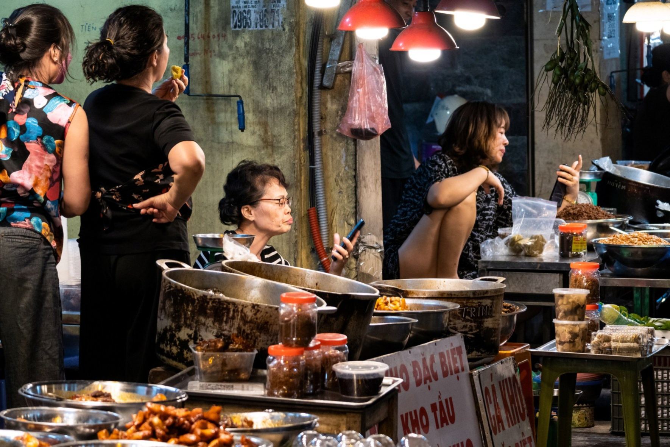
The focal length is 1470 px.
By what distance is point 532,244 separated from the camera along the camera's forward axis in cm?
890

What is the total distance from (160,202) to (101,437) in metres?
2.77

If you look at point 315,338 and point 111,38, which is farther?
point 111,38

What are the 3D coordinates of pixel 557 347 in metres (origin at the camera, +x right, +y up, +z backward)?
(0.92, -0.51, -6.10)

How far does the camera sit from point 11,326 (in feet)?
17.7

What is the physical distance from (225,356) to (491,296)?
187cm

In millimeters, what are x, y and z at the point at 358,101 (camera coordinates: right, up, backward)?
(162, 838, -10112)

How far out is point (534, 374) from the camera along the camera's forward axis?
8455mm

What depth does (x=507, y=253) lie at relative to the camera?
906cm

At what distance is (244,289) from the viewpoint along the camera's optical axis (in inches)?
181

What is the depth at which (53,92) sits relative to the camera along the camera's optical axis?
5618 millimetres

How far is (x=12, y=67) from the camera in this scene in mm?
5672

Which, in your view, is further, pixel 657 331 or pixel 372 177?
pixel 372 177

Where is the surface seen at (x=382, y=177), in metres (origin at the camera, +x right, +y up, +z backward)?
(0.38, 0.37, -11.86)

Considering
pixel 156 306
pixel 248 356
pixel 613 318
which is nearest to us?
pixel 248 356

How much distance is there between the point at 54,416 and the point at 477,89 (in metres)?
14.7

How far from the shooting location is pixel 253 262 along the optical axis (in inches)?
201

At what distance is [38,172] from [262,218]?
1.79 meters

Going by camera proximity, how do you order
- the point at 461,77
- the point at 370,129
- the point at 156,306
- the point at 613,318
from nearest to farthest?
the point at 156,306 → the point at 613,318 → the point at 370,129 → the point at 461,77

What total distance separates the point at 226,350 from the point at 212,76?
7.09 m

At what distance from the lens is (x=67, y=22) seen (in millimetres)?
5757

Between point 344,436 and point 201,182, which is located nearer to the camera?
point 344,436

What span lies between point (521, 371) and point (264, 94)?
458 cm
